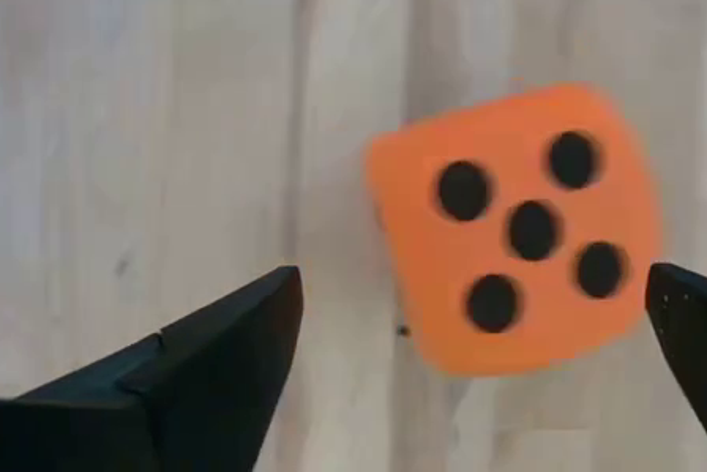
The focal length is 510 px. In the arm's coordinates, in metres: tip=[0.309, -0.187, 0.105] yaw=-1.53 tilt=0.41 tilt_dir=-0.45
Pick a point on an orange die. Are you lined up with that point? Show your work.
Orange die: at (512, 187)
Spot straight below the gripper: (441, 264)
Offset right in the image: about 0.019 m
Offset up in the image: about 0.021 m
Image right, in the arm's axes = (cos(yaw), sin(yaw)) = (cos(-1.53), sin(-1.53)) = (0.041, -0.999)
Image up, in the arm's axes = (-sin(yaw), cos(yaw)) = (0.999, 0.041)
Move = offset right * image right + offset up * image up = 0.019 * (0.041, -0.999) + 0.021 * (0.999, 0.041) = (0.022, -0.018) m
New position = tip + move = (0.309, -0.187) + (0.022, -0.018) = (0.331, -0.205) m
Distance to move = sqrt(0.022^2 + (-0.018)^2) = 0.028 m
Lined up (within 0.02 m)? 0.028 >= 0.02, so no
